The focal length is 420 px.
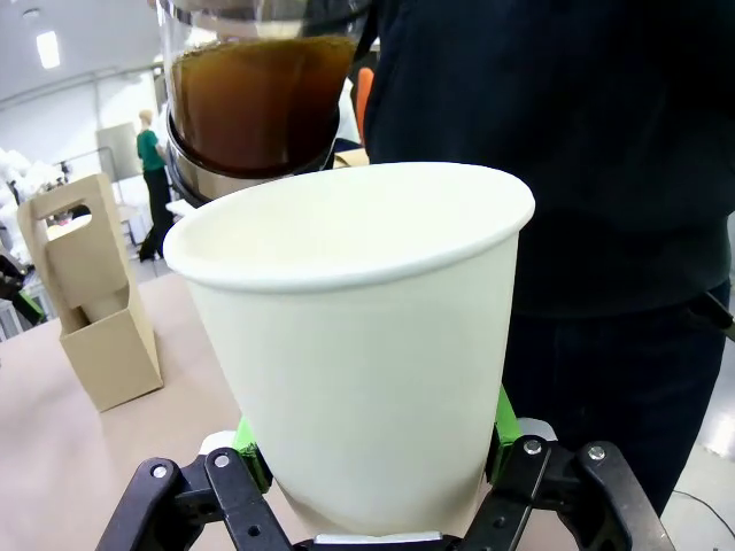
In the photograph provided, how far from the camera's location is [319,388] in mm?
74

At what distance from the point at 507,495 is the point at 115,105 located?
6552 millimetres

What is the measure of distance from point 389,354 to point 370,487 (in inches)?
1.57

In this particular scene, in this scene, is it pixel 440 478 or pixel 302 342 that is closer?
pixel 302 342

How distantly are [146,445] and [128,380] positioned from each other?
90 mm

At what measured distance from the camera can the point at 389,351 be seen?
7.0 centimetres

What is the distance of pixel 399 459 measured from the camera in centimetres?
8.5

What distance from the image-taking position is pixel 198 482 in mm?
93

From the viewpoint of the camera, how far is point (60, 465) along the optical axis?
0.285 metres

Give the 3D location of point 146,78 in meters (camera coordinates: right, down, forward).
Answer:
(-3.226, -3.052, 5.005)

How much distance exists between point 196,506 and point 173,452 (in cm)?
25.3

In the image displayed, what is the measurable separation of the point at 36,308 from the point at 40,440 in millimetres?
141

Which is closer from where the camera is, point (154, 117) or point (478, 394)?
point (478, 394)

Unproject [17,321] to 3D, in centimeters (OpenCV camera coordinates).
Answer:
(-188.1, 18.8, 168.8)

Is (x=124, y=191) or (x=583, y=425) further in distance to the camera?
(x=124, y=191)

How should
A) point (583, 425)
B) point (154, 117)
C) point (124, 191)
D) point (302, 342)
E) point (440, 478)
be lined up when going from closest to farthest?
point (302, 342)
point (440, 478)
point (583, 425)
point (154, 117)
point (124, 191)

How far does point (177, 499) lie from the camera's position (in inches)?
3.48

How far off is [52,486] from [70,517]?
5.3cm

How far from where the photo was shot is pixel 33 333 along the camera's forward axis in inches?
22.98

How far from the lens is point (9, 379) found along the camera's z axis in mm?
436

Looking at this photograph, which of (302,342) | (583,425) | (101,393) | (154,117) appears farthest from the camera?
(154,117)

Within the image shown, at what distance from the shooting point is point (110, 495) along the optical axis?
0.840 feet

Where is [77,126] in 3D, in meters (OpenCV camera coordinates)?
(-4.060, -2.250, 4.575)
